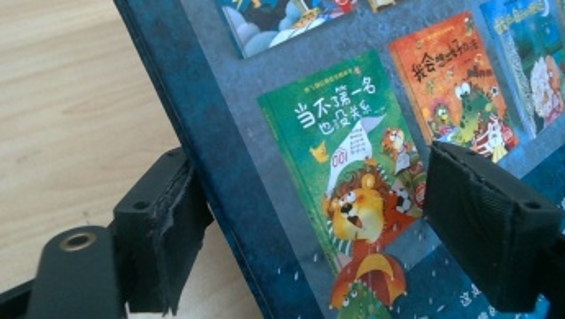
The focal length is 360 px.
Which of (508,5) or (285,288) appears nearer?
(285,288)

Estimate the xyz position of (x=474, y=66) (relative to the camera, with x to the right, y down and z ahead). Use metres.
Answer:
(0.064, -0.031, 0.117)

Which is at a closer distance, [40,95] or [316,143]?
[316,143]

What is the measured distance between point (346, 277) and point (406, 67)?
0.195ft

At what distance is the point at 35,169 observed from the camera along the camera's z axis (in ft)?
0.714

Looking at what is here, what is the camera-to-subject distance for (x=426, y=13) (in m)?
0.106

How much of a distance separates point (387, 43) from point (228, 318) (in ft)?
0.525

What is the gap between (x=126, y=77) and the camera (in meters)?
0.269

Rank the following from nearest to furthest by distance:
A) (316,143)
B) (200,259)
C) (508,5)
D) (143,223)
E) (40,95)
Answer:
(143,223) → (316,143) → (508,5) → (200,259) → (40,95)

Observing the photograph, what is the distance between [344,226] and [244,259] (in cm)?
2.7

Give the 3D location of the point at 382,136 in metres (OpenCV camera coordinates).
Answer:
(0.027, -0.006, 0.096)

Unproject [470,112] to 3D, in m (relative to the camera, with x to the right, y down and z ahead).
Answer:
(0.061, -0.016, 0.115)

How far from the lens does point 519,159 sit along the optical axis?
127 mm

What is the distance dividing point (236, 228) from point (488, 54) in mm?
106

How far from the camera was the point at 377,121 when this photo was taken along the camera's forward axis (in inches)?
3.76

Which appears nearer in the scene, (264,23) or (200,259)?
(264,23)

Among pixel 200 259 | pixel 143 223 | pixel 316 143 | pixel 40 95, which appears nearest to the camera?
pixel 143 223

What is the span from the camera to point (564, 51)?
0.148 metres

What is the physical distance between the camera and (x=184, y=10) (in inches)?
3.03

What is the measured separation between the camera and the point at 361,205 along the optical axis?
9.4 centimetres

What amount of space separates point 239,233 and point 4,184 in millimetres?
202

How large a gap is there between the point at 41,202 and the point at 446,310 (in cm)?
21.7

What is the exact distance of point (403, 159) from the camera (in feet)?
0.323
